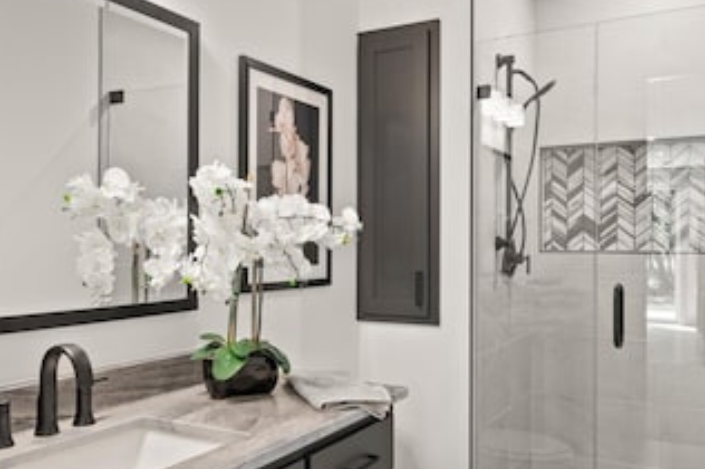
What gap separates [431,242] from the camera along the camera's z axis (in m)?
2.85

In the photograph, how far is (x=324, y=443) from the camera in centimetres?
163

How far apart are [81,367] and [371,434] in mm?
764

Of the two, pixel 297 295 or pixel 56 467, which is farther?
pixel 297 295

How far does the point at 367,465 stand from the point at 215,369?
47cm

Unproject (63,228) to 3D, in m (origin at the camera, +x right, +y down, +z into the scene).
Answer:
(-0.69, -0.01, 1.66)

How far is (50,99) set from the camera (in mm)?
1645

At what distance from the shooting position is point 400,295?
9.50 feet

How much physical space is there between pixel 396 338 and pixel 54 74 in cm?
172

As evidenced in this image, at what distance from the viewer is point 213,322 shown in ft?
6.99

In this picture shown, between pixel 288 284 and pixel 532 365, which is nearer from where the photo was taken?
pixel 288 284

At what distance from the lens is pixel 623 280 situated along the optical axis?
281 centimetres

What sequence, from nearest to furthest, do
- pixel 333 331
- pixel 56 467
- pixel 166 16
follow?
pixel 56 467, pixel 166 16, pixel 333 331

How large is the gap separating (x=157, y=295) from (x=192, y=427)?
1.49 feet

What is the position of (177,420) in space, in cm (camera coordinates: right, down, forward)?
(-41, 43, 162)

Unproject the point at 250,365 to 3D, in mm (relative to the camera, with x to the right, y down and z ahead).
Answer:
(-272, 348, 1864)

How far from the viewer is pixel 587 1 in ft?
11.6

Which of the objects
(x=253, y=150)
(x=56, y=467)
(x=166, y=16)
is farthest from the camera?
(x=253, y=150)

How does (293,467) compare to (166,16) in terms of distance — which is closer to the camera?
(293,467)

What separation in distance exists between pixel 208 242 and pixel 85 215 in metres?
0.30

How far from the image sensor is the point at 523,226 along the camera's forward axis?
2.99 metres

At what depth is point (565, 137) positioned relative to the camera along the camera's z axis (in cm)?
289

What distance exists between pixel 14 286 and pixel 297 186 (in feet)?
3.90
